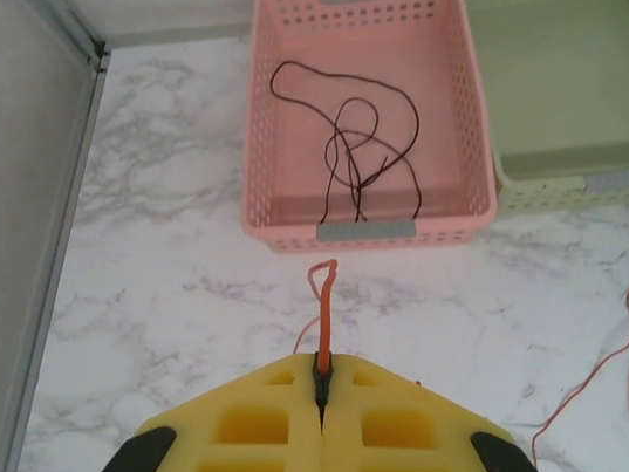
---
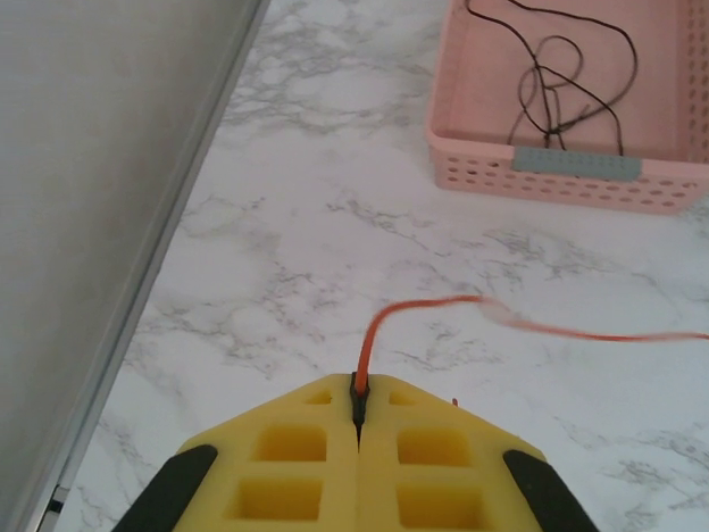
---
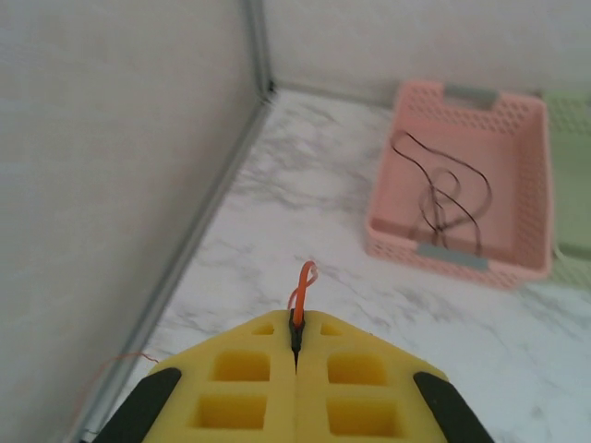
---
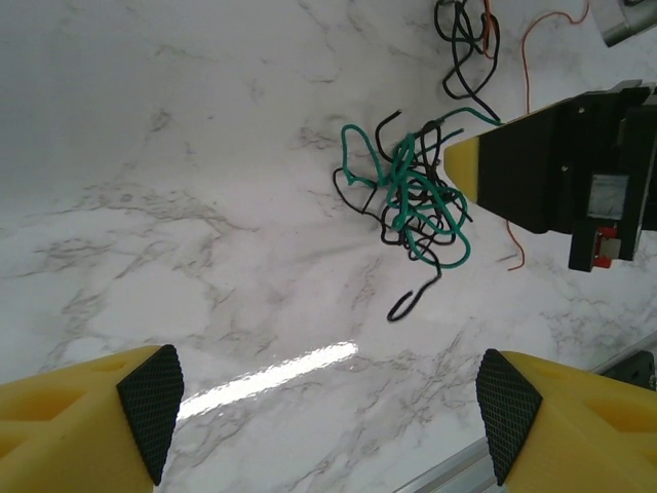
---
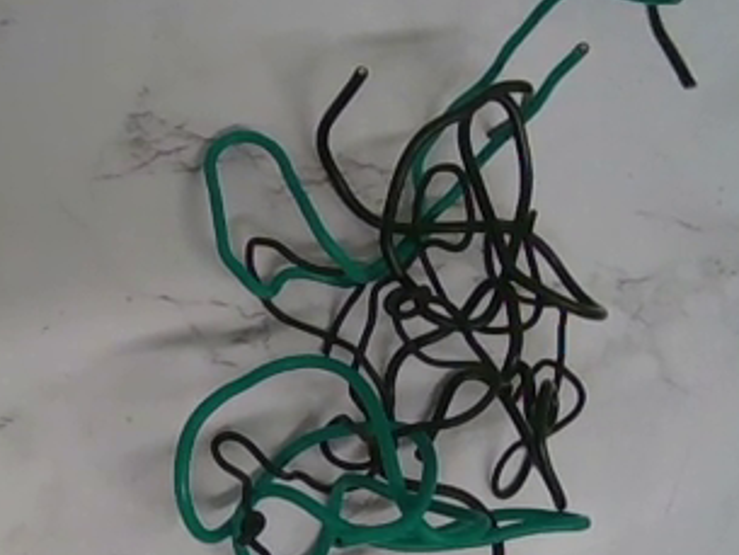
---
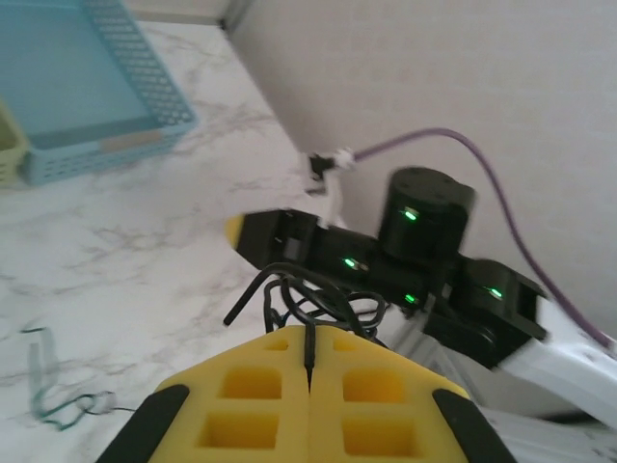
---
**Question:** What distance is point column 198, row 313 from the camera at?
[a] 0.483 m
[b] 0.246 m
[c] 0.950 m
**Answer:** a

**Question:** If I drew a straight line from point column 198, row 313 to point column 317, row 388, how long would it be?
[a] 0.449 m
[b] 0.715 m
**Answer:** a

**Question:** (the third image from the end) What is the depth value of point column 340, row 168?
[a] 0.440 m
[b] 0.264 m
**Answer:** b

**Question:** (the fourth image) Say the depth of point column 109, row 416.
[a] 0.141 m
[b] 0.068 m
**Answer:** b

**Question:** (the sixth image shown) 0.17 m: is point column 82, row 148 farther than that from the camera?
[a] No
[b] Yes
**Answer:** b

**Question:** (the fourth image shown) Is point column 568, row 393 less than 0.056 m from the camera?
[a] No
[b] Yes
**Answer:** a

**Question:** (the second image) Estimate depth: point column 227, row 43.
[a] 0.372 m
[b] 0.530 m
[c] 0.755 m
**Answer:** b

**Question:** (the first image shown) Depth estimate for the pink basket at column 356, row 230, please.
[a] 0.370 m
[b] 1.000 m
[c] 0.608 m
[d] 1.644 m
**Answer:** a

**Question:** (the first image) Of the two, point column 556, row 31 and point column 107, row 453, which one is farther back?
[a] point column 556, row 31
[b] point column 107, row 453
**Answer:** a

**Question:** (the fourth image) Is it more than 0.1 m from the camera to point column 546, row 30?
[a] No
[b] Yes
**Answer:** b

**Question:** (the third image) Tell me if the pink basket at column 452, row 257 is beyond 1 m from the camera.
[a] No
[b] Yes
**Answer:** a

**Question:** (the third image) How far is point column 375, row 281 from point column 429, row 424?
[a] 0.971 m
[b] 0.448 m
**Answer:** b

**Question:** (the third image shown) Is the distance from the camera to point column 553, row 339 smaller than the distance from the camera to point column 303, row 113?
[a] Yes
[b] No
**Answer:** a

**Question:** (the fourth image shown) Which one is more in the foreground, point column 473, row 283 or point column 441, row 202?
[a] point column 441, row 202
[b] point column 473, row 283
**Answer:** a

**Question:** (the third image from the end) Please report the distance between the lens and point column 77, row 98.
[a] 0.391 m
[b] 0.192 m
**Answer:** b

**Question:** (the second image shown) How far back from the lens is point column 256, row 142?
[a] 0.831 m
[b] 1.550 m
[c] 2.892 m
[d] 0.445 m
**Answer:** d

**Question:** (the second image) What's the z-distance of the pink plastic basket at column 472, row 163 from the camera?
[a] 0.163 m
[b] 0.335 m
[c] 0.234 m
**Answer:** b

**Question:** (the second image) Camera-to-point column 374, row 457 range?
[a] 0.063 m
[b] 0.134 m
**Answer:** a

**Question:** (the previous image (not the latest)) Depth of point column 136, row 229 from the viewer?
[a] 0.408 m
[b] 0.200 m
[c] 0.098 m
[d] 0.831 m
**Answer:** b

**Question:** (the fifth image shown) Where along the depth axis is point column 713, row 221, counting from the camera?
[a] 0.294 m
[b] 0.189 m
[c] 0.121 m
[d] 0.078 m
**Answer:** a

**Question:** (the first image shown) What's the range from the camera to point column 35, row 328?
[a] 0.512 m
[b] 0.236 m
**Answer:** a

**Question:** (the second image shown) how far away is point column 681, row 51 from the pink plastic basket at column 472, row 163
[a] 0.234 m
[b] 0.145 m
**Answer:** a

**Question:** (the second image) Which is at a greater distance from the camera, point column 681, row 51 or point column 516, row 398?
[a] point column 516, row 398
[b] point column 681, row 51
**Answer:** b

